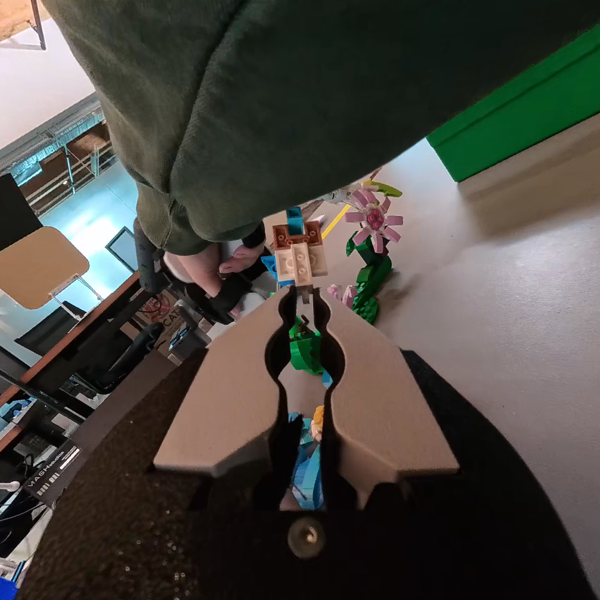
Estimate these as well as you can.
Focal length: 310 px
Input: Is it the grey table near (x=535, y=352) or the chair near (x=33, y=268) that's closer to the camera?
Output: The grey table
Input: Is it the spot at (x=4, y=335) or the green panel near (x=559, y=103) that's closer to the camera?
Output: The green panel near (x=559, y=103)
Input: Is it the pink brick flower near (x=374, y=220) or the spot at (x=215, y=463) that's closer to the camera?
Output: The spot at (x=215, y=463)
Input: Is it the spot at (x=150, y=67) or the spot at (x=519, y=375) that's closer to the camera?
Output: The spot at (x=150, y=67)
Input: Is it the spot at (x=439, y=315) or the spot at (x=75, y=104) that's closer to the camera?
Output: The spot at (x=439, y=315)
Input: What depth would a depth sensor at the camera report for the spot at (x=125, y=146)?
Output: 0.150 m
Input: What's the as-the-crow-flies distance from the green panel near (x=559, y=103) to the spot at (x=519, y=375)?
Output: 0.278 m
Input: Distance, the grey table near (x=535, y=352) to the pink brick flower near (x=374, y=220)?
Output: 0.175 m
